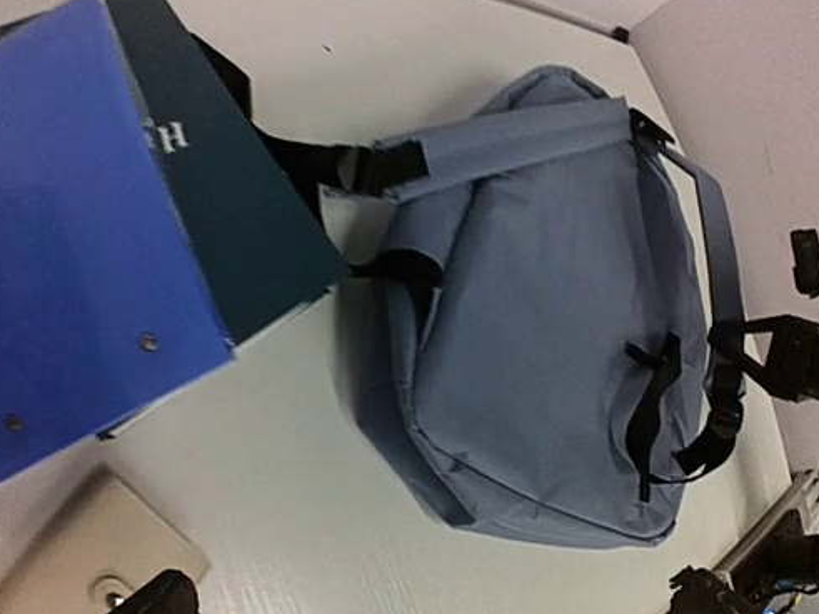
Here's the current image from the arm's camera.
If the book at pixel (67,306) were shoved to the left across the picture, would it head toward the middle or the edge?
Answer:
the edge
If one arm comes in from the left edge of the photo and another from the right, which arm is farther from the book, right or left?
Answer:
right
